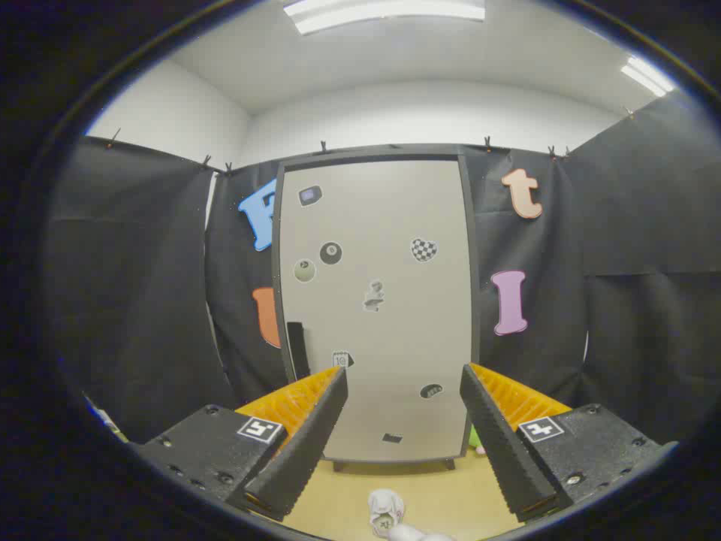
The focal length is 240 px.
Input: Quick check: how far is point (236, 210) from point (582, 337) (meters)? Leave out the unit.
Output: 1.886
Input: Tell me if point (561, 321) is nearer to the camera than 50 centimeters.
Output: No
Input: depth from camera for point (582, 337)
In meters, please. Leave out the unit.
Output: 0.721
